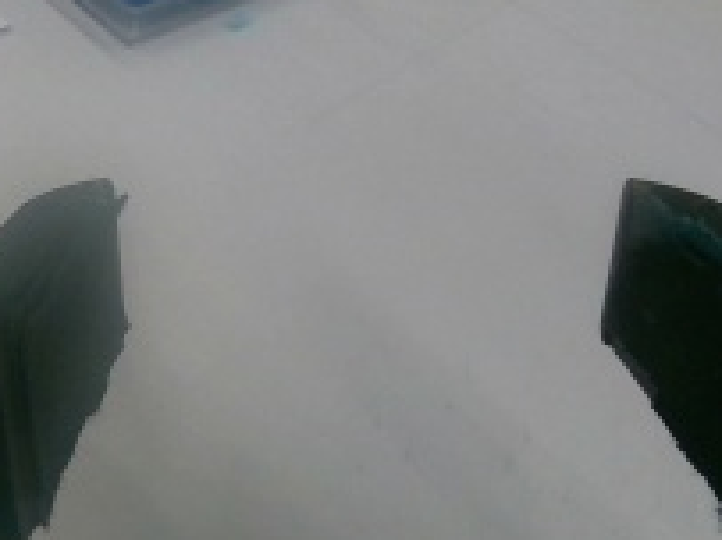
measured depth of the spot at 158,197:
19 cm.
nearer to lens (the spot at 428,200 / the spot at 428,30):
The spot at 428,200.
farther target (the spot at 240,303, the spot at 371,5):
The spot at 371,5.
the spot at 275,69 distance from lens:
24 cm.
